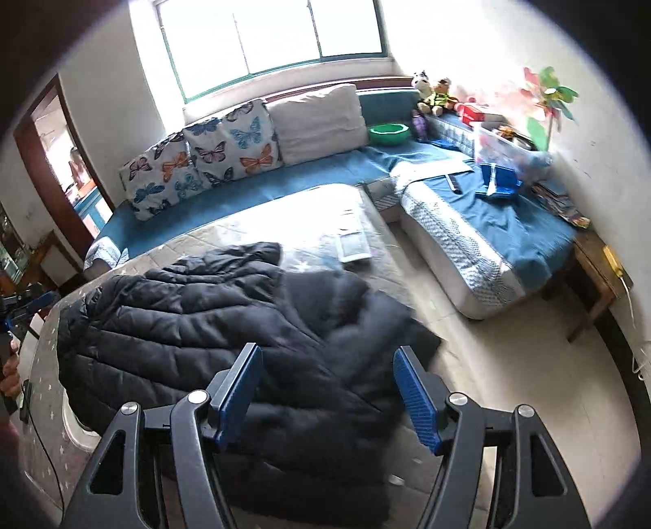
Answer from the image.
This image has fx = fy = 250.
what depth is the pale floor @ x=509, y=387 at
54.3 cm
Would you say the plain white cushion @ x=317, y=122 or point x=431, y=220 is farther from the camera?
the plain white cushion @ x=317, y=122
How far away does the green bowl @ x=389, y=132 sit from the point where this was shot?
120.0 cm
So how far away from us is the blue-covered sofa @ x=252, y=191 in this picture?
113.5 cm
